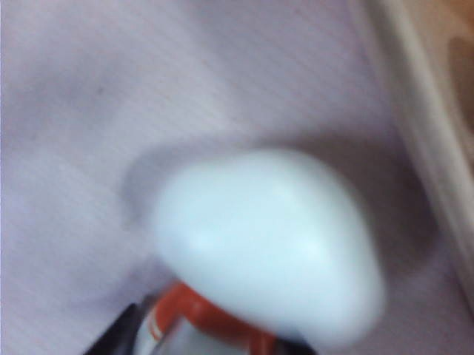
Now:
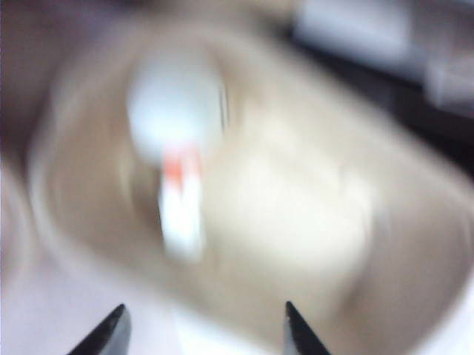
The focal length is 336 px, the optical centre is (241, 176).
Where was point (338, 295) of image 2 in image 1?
out of view
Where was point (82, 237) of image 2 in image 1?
out of view
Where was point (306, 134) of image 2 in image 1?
out of view
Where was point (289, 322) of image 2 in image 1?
on the gripper
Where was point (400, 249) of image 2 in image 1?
out of view
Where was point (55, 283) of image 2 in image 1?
out of view
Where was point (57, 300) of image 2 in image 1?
out of view
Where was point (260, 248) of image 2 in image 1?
out of view
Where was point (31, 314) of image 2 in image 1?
out of view
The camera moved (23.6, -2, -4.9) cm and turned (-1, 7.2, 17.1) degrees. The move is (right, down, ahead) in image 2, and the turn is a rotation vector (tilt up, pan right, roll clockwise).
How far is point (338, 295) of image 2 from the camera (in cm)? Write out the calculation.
In image 1: out of view, so can't triangulate
Estimated depth ≈ 19.4 cm
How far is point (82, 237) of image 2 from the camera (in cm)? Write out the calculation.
In image 1: out of view, so can't triangulate
Estimated depth ≈ 17.1 cm
